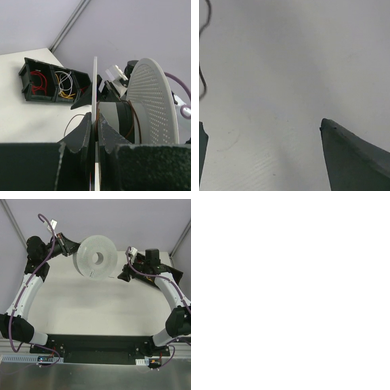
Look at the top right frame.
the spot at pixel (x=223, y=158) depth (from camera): 362 mm
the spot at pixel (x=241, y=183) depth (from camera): 354 mm
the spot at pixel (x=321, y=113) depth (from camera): 375 mm
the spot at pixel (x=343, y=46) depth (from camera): 398 mm
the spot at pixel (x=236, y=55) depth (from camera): 399 mm
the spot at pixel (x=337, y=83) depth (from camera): 384 mm
